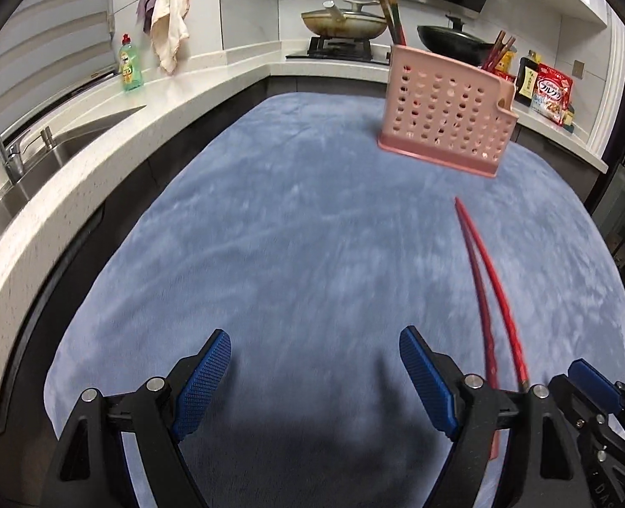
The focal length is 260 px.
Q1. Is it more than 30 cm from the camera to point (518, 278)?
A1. nope

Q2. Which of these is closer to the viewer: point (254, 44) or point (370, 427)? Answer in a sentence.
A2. That's point (370, 427).

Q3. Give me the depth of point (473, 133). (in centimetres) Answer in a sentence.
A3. The depth is 26.0 cm.

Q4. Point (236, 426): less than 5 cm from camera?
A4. nope

